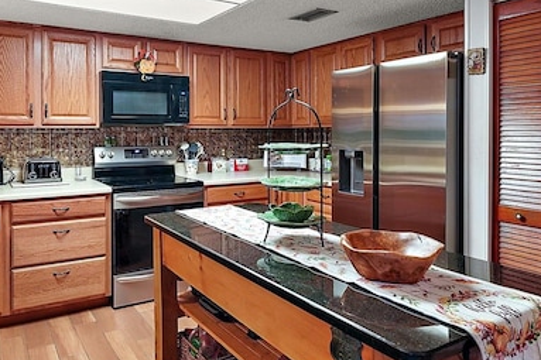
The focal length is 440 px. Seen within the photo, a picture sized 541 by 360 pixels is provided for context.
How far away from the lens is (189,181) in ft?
11.6

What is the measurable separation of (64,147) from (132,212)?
89cm

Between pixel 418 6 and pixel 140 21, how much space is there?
187cm

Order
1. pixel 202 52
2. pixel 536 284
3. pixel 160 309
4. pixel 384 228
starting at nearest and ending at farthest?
pixel 536 284 < pixel 160 309 < pixel 384 228 < pixel 202 52

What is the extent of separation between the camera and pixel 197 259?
1757 mm

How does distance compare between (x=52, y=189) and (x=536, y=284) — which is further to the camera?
(x=52, y=189)

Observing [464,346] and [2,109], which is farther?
[2,109]

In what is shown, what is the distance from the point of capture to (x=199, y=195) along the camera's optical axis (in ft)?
11.6

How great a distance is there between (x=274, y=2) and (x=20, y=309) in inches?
102

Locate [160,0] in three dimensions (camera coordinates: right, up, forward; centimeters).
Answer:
(-68, 111, 257)

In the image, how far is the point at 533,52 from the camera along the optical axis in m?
2.36

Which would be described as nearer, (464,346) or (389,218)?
(464,346)

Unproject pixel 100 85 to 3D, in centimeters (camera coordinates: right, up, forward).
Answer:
(-133, 74, 328)

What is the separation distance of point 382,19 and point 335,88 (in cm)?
58

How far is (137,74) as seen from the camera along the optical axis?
11.2 feet

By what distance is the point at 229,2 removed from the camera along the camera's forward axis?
2.65m

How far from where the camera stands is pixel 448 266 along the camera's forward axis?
4.87 feet

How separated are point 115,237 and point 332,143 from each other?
1.73 metres

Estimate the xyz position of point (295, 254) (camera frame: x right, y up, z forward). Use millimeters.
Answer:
(75, -241, 1515)

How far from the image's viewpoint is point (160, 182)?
339cm

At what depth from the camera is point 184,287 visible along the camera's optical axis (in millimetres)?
3253

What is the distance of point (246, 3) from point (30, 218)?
2000mm

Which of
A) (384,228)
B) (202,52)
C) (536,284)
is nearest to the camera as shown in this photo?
(536,284)
